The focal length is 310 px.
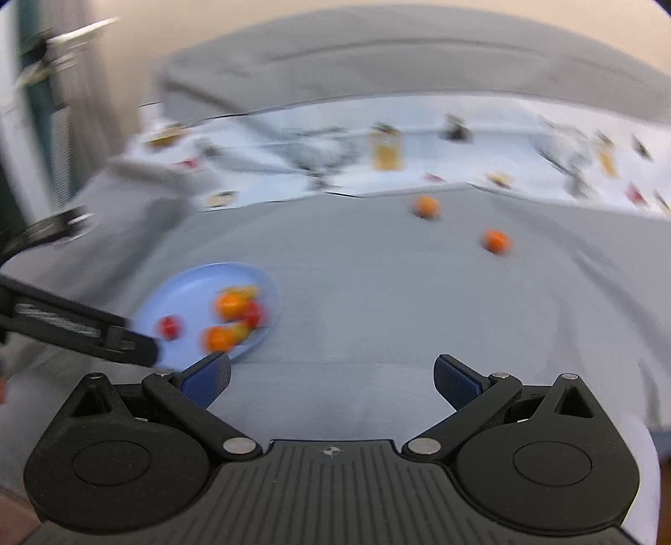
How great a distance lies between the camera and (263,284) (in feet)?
1.364

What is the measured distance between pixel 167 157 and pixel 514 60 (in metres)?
0.834

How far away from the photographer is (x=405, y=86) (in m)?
0.590

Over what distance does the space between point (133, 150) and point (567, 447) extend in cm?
78.0

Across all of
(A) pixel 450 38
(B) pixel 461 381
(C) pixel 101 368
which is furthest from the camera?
(A) pixel 450 38

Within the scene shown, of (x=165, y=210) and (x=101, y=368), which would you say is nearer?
(x=101, y=368)

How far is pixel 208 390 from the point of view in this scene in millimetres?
106

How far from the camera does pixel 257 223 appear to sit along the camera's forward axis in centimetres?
58.7

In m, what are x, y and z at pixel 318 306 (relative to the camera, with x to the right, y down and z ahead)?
(-0.020, 0.032, 0.405)

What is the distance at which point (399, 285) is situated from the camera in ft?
1.375

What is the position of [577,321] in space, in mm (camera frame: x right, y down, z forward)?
(315, 52, 314)

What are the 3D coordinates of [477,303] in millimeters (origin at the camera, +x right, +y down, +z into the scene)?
(184, 28, 374)

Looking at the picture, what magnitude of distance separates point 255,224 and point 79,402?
0.551m

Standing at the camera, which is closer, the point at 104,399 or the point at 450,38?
the point at 104,399

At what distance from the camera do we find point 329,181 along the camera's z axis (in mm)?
695

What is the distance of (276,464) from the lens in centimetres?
5.2

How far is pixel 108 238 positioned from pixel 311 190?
0.438 metres

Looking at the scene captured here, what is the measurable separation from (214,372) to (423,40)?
29.49 inches

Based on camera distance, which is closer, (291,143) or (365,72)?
(365,72)

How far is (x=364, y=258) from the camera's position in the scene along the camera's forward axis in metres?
0.473

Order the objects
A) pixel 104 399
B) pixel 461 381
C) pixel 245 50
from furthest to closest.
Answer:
pixel 245 50 > pixel 461 381 > pixel 104 399

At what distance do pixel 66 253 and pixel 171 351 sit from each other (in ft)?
0.734

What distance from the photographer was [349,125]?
2.141ft
